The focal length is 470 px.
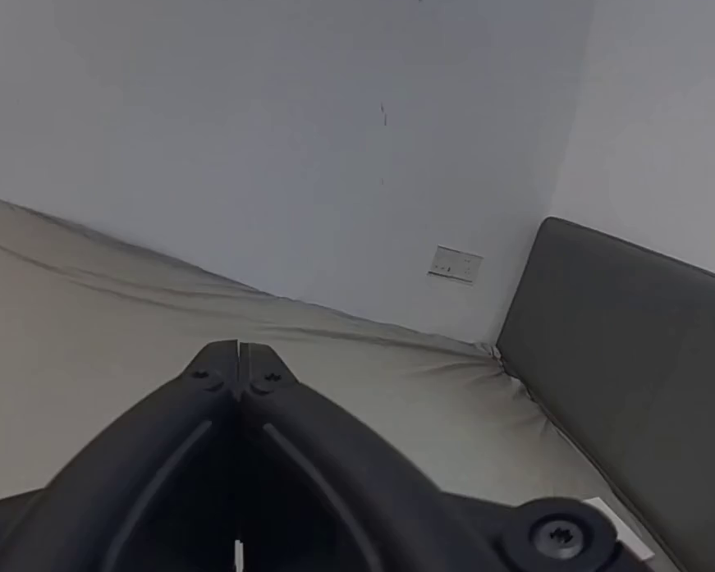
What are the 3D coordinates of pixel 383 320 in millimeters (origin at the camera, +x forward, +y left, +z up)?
(1623, -91, -119)

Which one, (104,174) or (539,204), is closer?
(104,174)

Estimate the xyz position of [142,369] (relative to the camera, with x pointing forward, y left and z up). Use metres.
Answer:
(0.851, 0.405, -0.181)

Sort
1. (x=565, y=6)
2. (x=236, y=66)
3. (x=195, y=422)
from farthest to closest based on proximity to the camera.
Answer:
(x=565, y=6) → (x=236, y=66) → (x=195, y=422)

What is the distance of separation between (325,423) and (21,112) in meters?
1.622

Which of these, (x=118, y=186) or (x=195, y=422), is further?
(x=118, y=186)

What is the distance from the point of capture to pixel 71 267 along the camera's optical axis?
3.559 feet

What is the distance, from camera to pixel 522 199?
158.1cm

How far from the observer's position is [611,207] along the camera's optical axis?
4.310 ft

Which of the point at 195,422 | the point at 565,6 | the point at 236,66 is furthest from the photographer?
the point at 565,6

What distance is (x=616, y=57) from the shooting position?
1311mm

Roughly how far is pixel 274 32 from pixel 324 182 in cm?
49.3

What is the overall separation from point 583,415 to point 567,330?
267mm

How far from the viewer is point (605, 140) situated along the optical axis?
136.3 cm

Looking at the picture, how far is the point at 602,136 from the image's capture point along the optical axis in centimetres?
137.4

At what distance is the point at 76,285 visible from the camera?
1022 mm

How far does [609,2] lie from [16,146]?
2.141m

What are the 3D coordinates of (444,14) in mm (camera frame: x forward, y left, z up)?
(1325, -323, 837)

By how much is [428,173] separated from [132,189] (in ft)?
3.122

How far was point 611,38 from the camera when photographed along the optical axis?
1329 millimetres

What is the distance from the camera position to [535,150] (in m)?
1.535

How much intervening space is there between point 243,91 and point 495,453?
3.933ft
